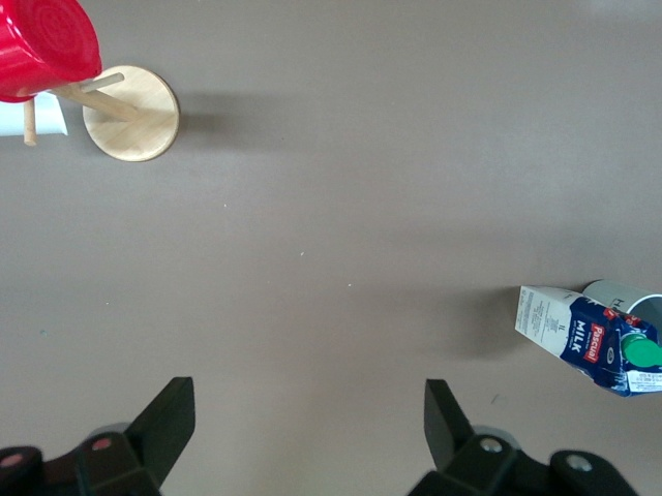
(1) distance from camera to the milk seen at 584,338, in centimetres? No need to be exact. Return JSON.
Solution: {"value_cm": 48}
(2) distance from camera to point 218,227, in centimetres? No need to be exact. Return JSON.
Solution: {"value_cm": 58}
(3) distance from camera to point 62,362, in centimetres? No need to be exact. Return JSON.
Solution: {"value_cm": 60}
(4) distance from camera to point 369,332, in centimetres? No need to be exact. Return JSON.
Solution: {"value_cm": 61}
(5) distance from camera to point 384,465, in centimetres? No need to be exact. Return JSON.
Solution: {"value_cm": 65}
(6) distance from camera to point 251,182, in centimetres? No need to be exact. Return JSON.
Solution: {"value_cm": 57}
